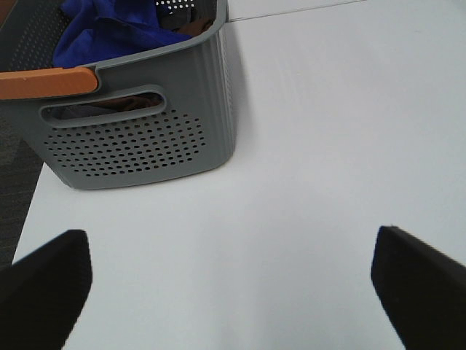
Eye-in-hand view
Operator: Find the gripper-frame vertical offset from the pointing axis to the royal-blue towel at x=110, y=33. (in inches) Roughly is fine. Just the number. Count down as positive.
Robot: -2
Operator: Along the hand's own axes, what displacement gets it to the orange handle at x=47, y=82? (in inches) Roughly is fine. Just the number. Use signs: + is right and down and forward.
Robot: [-6, -1, +8]
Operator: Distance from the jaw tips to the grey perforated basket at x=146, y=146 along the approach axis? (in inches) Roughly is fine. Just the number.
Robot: 11
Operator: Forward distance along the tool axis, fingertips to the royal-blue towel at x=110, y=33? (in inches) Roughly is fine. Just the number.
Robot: 16
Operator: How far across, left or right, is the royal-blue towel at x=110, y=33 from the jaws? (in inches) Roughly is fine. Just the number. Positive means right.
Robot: -6
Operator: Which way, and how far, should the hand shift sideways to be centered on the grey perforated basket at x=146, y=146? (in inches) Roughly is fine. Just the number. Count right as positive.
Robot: -4
